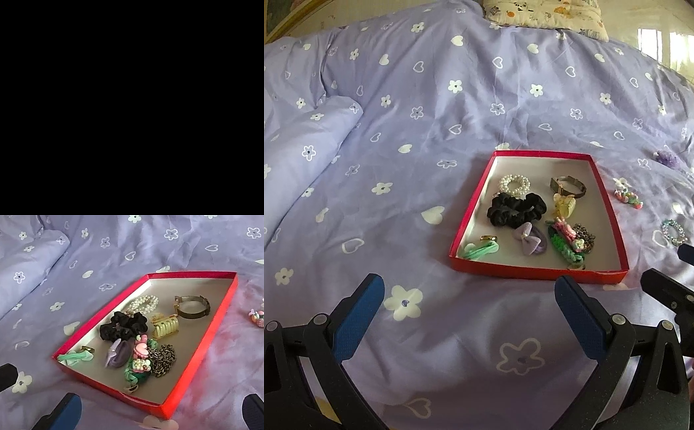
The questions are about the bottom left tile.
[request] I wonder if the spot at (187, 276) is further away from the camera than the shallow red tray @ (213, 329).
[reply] yes
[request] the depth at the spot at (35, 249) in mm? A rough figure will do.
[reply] about 662 mm
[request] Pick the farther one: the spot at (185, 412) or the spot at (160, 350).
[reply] the spot at (160, 350)
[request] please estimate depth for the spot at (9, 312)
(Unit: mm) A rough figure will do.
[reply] about 580 mm
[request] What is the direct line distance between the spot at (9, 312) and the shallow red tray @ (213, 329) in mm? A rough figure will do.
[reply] about 642 mm
